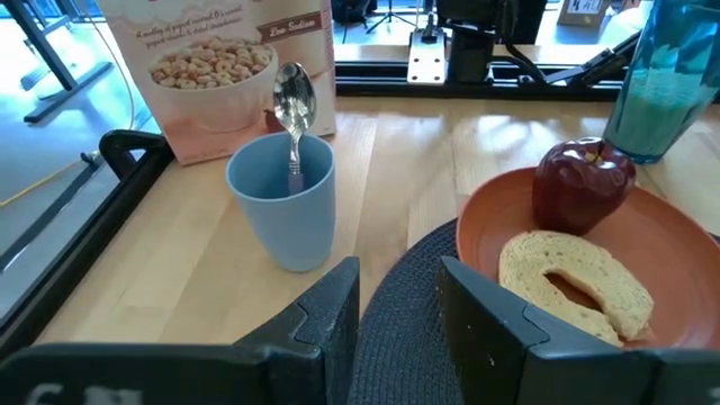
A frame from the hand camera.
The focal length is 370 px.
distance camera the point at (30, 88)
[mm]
2420 mm.

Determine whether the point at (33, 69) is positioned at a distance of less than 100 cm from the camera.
No.

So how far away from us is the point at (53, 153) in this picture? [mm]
1920 mm.

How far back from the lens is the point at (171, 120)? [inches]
15.3 in.

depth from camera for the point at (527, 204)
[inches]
13.3 in.

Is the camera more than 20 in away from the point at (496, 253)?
No.

